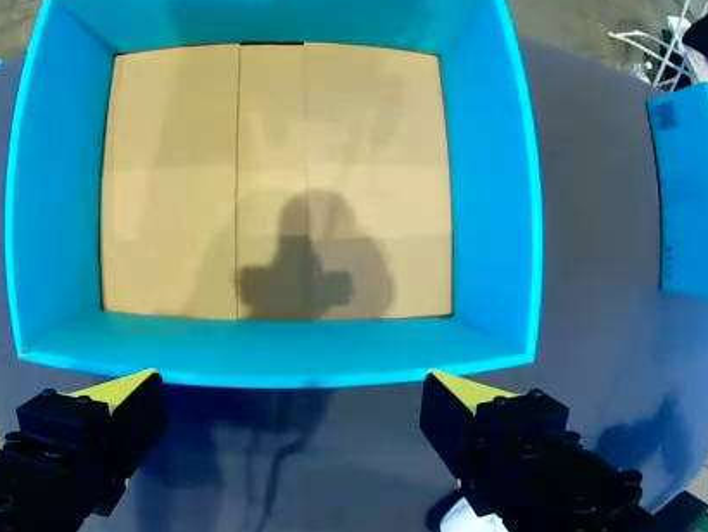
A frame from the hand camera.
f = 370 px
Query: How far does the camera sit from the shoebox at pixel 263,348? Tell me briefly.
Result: The shoebox at pixel 263,348 sits about 255 millimetres away.
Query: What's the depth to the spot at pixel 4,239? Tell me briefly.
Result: I'd say 280 millimetres.
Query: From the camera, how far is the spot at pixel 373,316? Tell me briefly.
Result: It's 353 millimetres away.
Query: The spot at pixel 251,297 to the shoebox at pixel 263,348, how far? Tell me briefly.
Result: About 88 millimetres.
